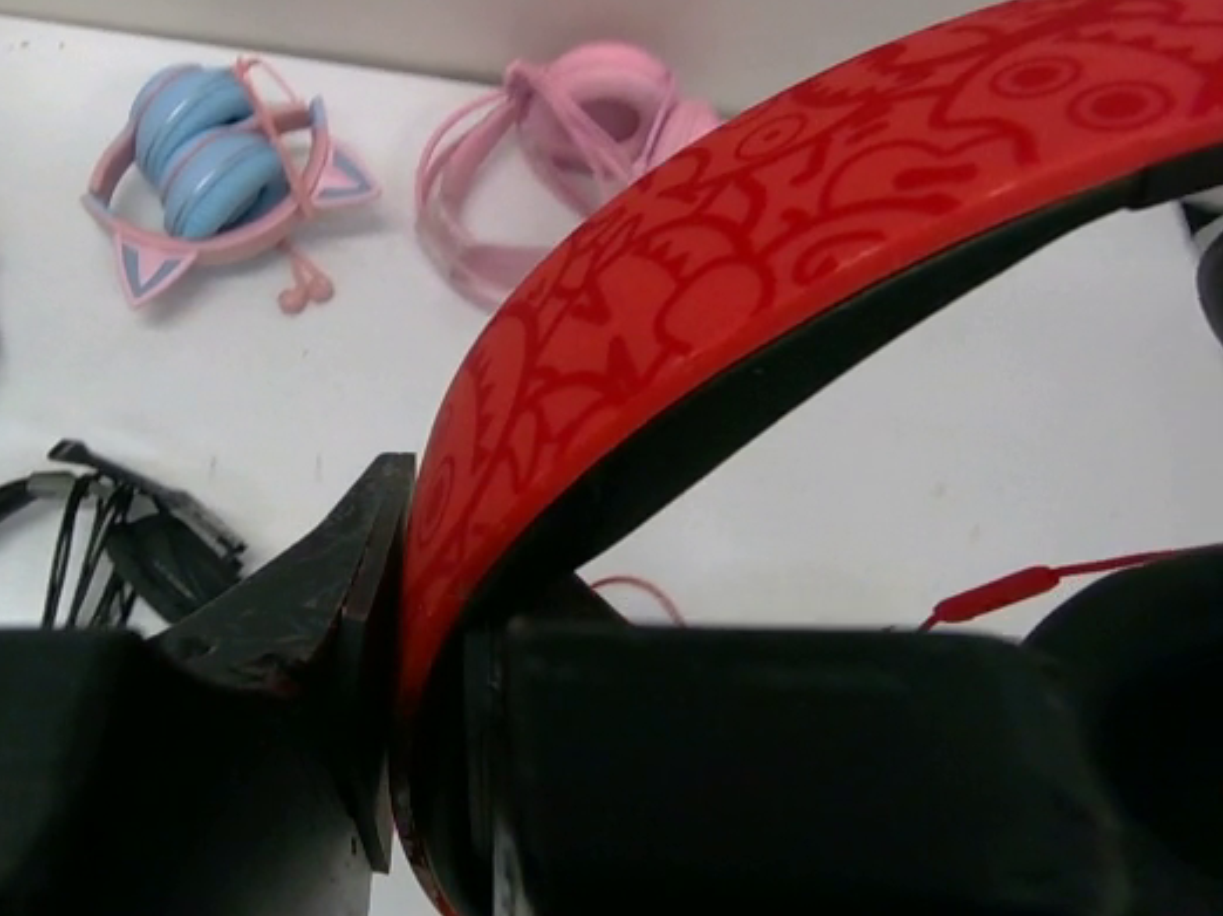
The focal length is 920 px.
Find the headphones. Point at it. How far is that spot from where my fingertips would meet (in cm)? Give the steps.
Where the fingertips would meet: pixel (440, 484), depth: about 14.9 cm
Headphones: pixel (205, 139), depth: about 56.1 cm
Forward = object depth - fingertip depth = 56.1 - 14.9 = 41.2 cm
Right of the fingertips: about -16.1 cm
Down from the fingertips: about -16.4 cm
Distance = sqrt(forward^2 + right^2 + down^2) = sqrt(41.2^2 + (-16.1)^2 + (-16.4)^2) = 47.2 cm
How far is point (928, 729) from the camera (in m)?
0.032
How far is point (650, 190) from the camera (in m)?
0.089
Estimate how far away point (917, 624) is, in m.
0.610
